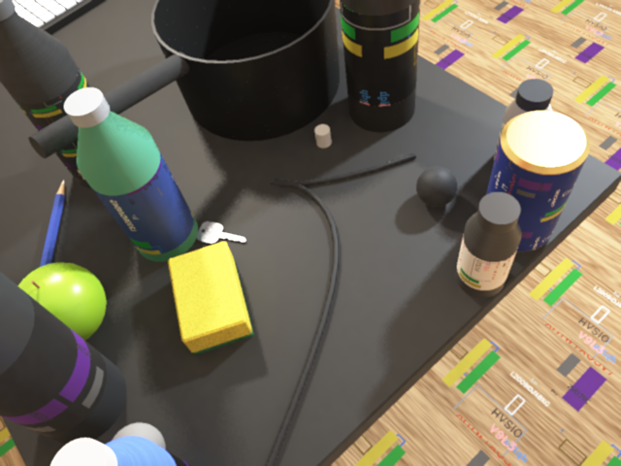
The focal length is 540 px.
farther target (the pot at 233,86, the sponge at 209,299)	the pot
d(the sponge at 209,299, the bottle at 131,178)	12.4 cm
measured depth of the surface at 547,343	109.5 cm
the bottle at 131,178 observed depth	44.9 cm
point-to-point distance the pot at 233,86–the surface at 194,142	10.8 cm
